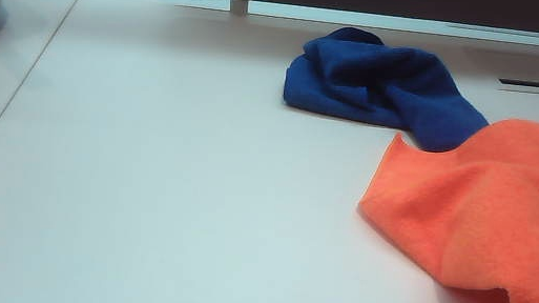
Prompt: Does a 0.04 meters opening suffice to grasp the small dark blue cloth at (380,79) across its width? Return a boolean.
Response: false

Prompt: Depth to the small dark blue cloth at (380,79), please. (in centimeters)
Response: ~48.2 centimeters

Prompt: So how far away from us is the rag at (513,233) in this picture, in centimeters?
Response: ~27.1 centimeters

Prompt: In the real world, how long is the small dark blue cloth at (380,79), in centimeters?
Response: ~20.3 centimeters

